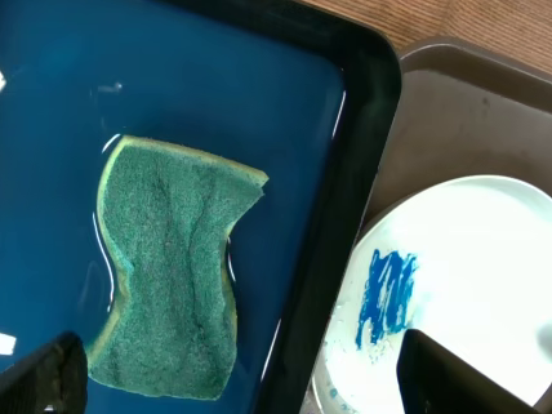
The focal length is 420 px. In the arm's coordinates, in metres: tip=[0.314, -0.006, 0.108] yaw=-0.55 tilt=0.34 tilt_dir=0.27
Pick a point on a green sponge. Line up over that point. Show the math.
Green sponge: at (178, 192)
Where the gripper would land: (192, 239)
Error right in the picture ~ -0.005 m
Error up in the picture ~ 0.020 m
Picture right, in the arm's axes = (cos(yaw), sin(yaw)) = (cos(-0.55), sin(-0.55)) = (0.853, -0.523)
Picture up, in the arm's axes = (-sin(yaw), cos(yaw)) = (0.523, 0.853)
Move = error right * picture right + error up * picture up = -0.005 * (0.853, -0.523) + 0.020 * (0.523, 0.853) = (0.006, 0.020) m
Goal = tip + move = (0.314, -0.006) + (0.006, 0.020) = (0.320, 0.014) m
Length of the move = sqrt(0.006**2 + 0.020**2) = 0.021 m
Lined up to begin with (within 0.02 m)? 0.021 >= 0.02, so no
